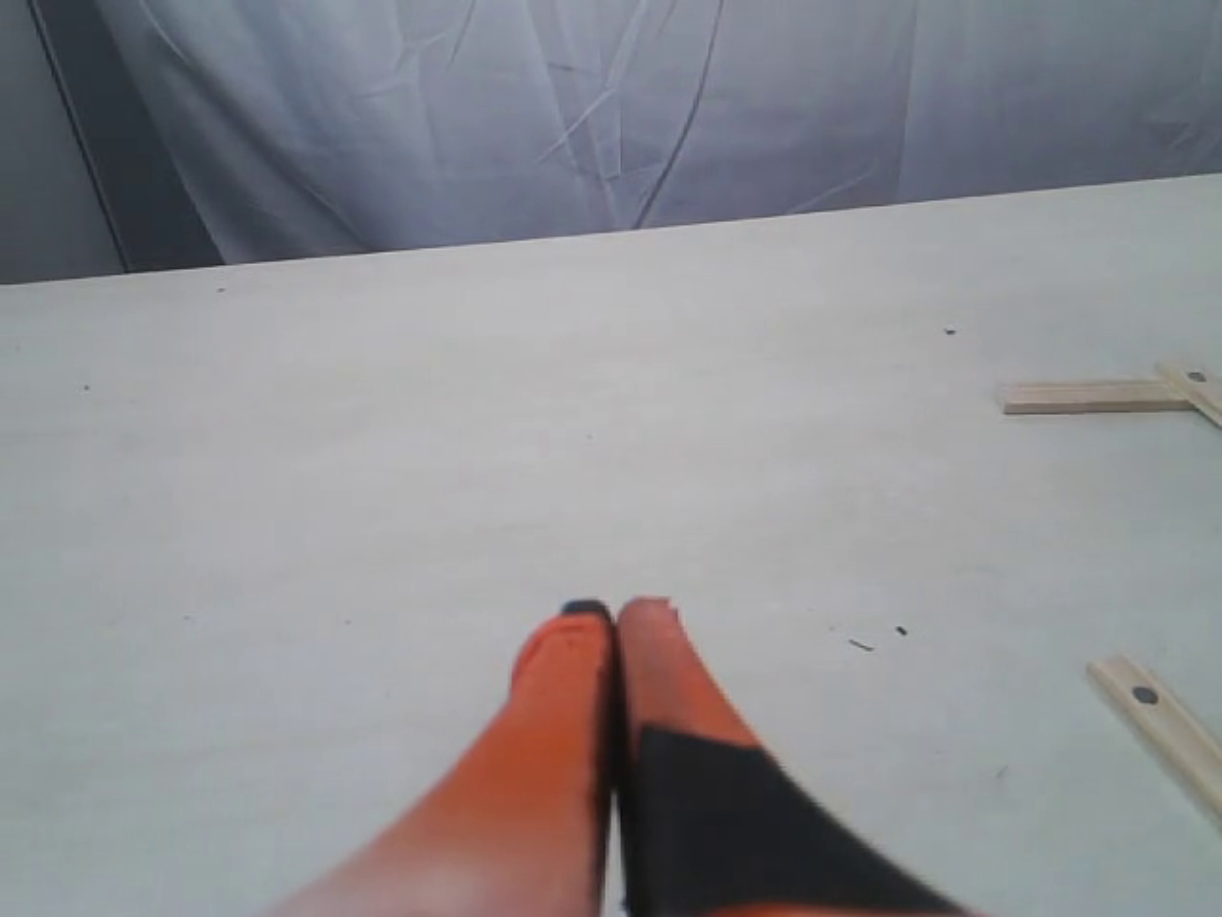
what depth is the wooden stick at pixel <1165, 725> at 31.0 cm.
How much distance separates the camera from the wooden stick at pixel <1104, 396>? 46.9 cm.
